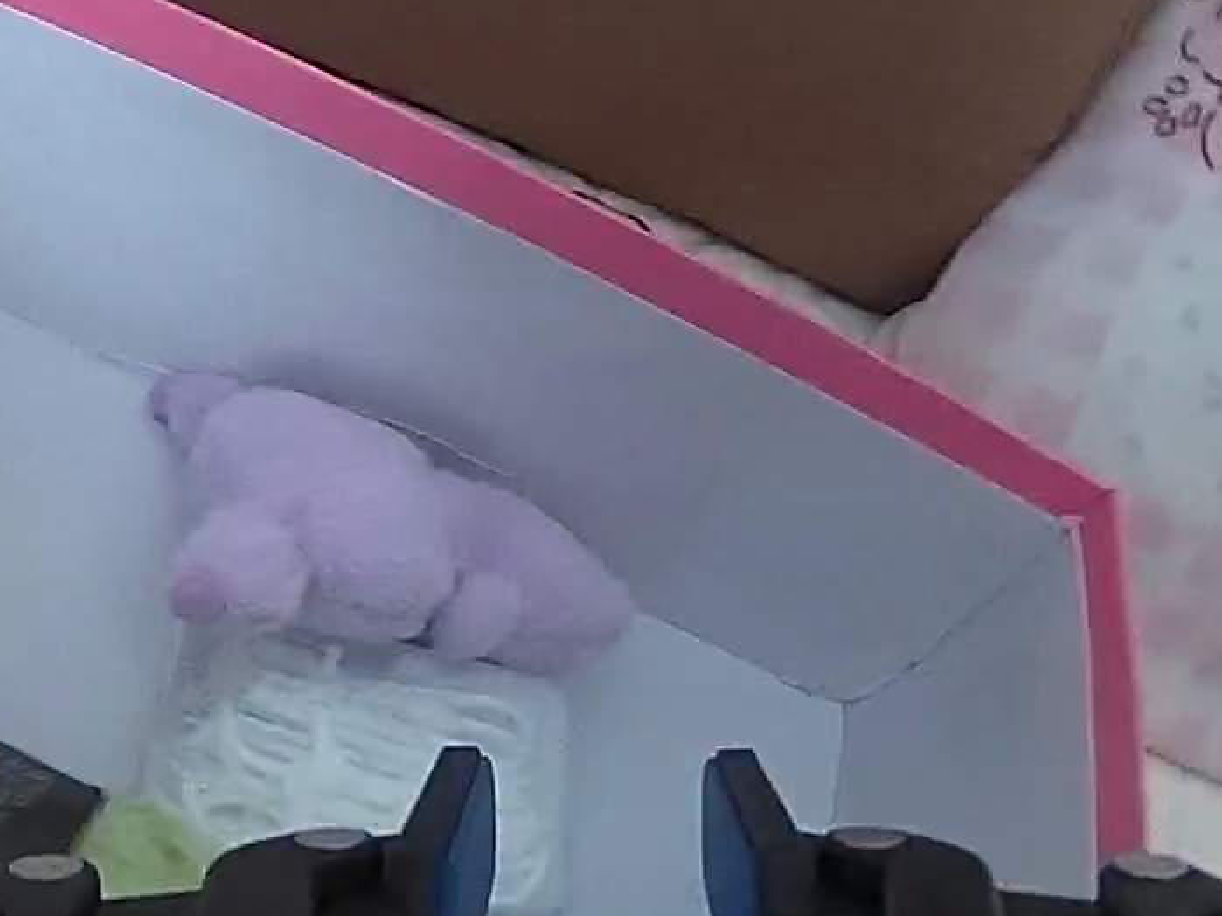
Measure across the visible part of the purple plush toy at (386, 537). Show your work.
Actual span ≈ 4.6 cm
Edge pixels: (371, 643), (401, 433)
Span in pixels = √((401 − 371)² + (643 − 433)²) = 212 px
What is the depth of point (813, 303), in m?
0.450
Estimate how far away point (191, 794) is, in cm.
23.8
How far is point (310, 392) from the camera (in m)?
0.310
